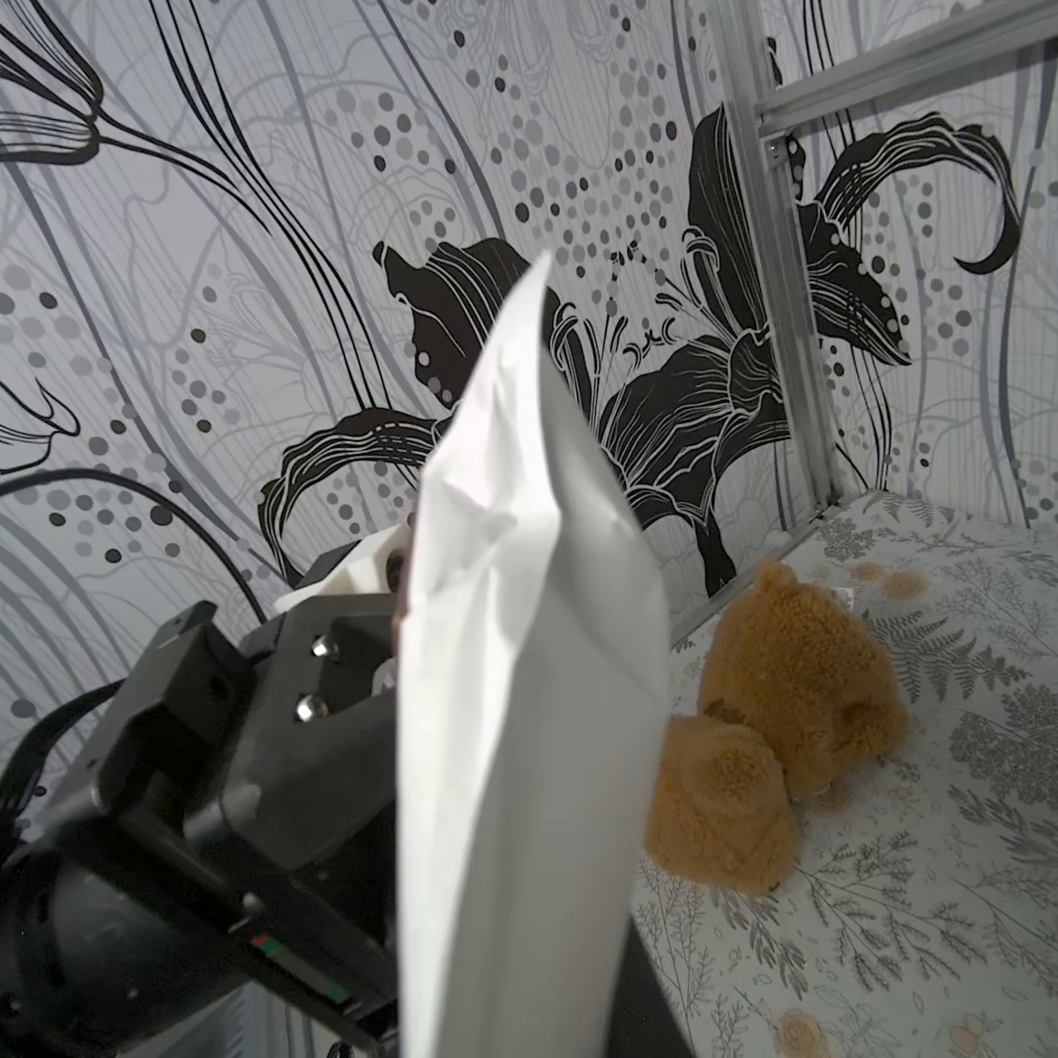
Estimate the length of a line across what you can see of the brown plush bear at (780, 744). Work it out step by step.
Physical size ~ 20.7 cm
Edges: (717, 883), (843, 610)
Size in the image = sqrt((843 - 717)**2 + (883 - 610)**2) = 301 px
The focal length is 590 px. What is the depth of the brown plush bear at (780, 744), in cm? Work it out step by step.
Depth = focal length * physical size / size in the image = 590 * 20.7 / 301 = 40.6 cm
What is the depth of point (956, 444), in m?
0.623
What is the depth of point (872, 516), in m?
0.702
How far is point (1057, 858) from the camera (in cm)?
38.4
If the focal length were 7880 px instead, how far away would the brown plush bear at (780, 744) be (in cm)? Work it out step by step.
Depth = focal length * physical size / size in the image = 7880 * 20.7 / 301 = 541.9 cm
